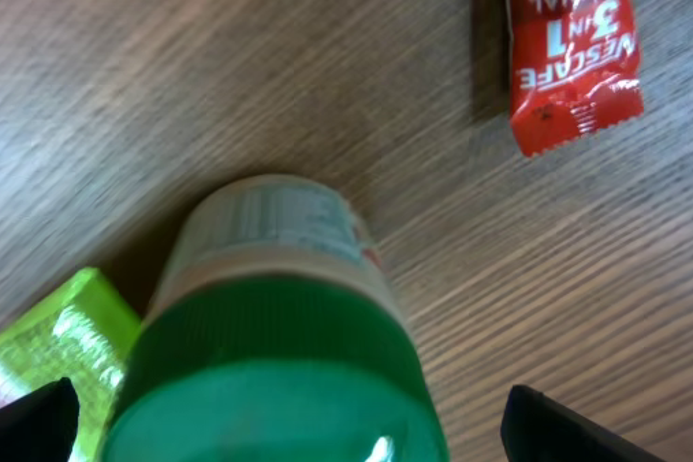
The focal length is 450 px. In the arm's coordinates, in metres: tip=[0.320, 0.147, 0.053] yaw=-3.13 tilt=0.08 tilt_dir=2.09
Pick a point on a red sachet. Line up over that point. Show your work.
Red sachet: at (574, 84)
Spot straight below the gripper: (283, 249)
Offset right in the picture ≈ 0.078 m
Offset up in the picture ≈ 0.057 m
Picture right, in the arm's axes = (cos(yaw), sin(yaw)) = (cos(-3.13), sin(-3.13)) = (-1.000, -0.012)
Picture up, in the arm's axes = (-sin(yaw), cos(yaw)) = (0.012, -1.000)
Move = offset right × picture right + offset up × picture up = 0.078 × (-1.000, -0.012) + 0.057 × (0.012, -1.000) = (-0.077, -0.058) m
Goal = tip + move = (0.320, 0.147) + (-0.077, -0.058) = (0.243, 0.089) m
Length of the move = √((-0.077)² + (-0.058)²) = 0.096 m
Lined up to begin with (within 0.02 m)? 0.096 ≥ 0.02, so no
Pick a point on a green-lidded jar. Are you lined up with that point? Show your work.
Green-lidded jar: at (274, 399)
Spot straight below the gripper: (283, 249)
Offset right in the picture ≈ -0.003 m
Offset up in the picture ≈ 0.019 m (as if seen from straight overhead; perspective puts the point's pixel below the landing spot)
Picture right, in the arm's axes = (cos(yaw), sin(yaw)) = (cos(-3.13), sin(-3.13)) = (-1.000, -0.012)
Picture up, in the arm's axes = (-sin(yaw), cos(yaw)) = (0.012, -1.000)
Move = offset right × picture right + offset up × picture up = -0.003 × (-1.000, -0.012) + 0.019 × (0.012, -1.000) = (0.003, -0.019) m
Goal = tip + move = (0.320, 0.147) + (0.003, -0.019) = (0.323, 0.128) m
Length of the move = √(0.003² + (-0.019)²) = 0.019 m
Lined up (within 0.02 m)? 0.019 < 0.02, so yes
